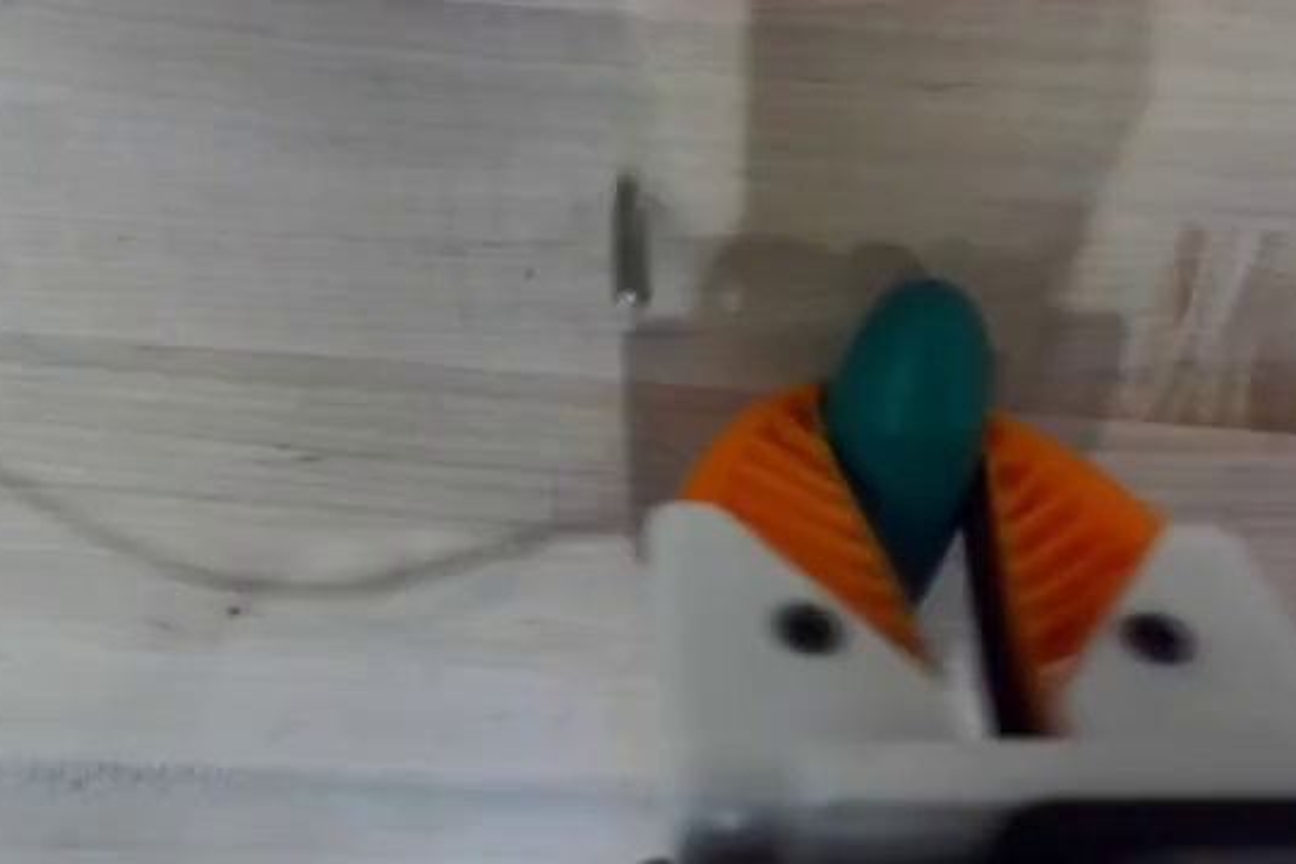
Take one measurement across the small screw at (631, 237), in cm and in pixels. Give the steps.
True span ≈ 2.6 cm
Edges: (631, 171), (631, 306)
Apparent span = 306 - 171 = 135 px
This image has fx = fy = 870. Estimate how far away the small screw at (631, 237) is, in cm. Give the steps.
Depth = focal length * true span / apparent span = 870 * 2.6 / 135 = 16.8 cm
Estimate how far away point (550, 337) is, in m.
0.18
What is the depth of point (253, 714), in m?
0.22
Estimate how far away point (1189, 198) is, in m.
0.17
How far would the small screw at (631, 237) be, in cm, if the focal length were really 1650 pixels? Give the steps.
Depth = focal length * true span / apparent span = 1650 * 2.6 / 135 = 31.8 cm
